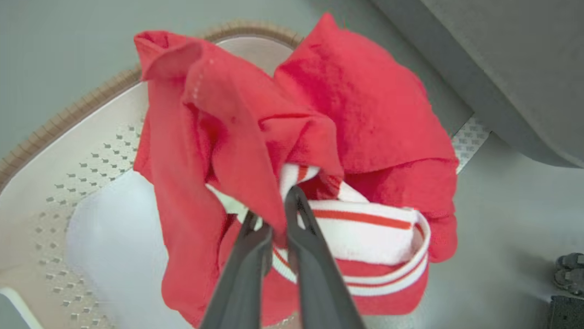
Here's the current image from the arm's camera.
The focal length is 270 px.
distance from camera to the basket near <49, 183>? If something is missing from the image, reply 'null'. about 20.2 cm
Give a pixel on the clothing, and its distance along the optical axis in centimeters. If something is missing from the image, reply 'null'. <360, 129>, 18.9 cm
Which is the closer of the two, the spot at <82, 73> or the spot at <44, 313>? the spot at <44, 313>
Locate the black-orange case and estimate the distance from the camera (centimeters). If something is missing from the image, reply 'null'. null
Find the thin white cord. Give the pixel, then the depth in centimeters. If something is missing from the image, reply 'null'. null
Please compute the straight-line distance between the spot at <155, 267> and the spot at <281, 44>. about 25.0 cm
